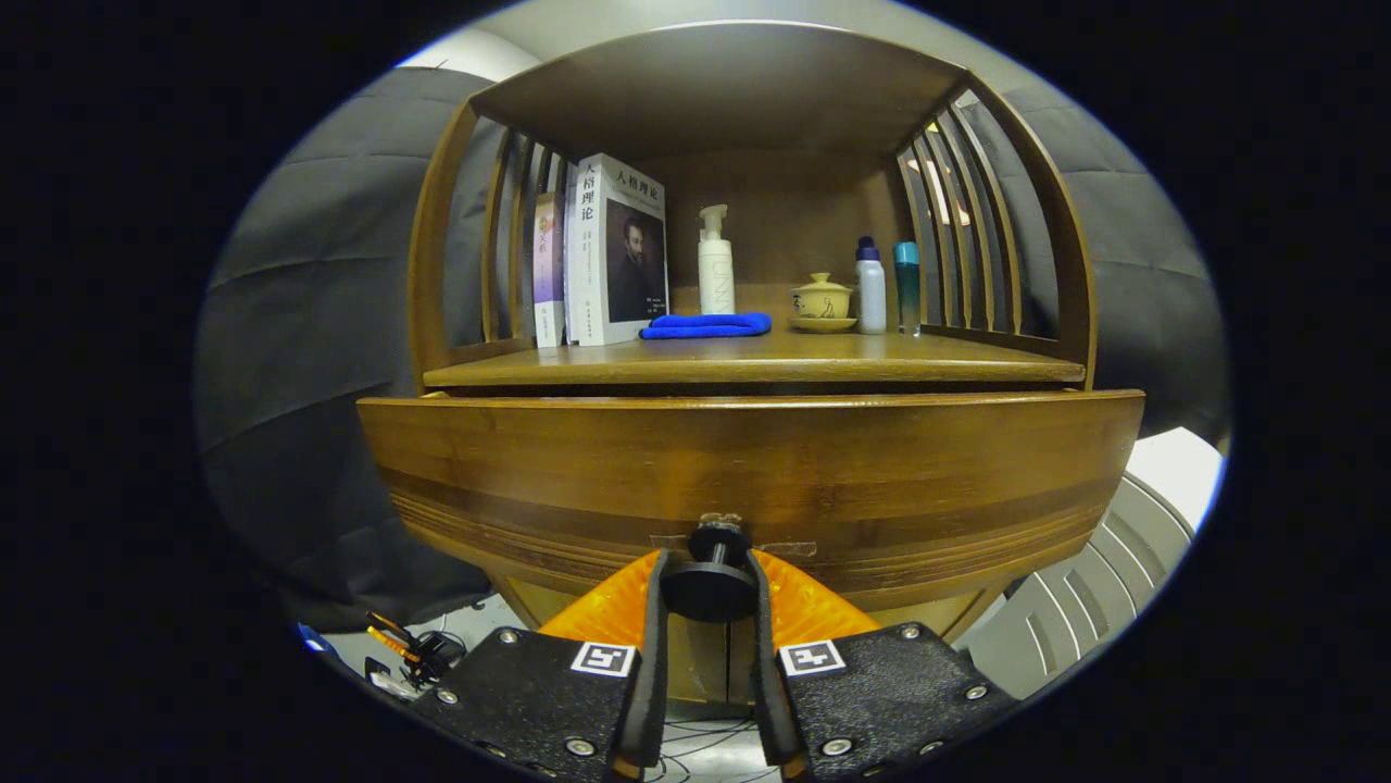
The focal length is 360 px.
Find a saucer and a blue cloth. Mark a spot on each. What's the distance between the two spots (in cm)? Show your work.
Saucer: at (813, 324), depth ≈ 39.3 cm
Blue cloth: at (746, 324), depth ≈ 37.6 cm
Gap in the image plane ≈ 8.2 cm
Depth gap = 39.3 - 37.6 = 1.7 cm
Distance = √(gap in the image plane² + depth gap²) = √(8.2² + 1.7²) = 8.4 cm
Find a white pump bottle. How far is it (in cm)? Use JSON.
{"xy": [712, 253], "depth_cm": 40.7}
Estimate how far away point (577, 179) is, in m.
0.313
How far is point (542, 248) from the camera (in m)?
0.370
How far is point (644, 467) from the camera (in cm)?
14.4
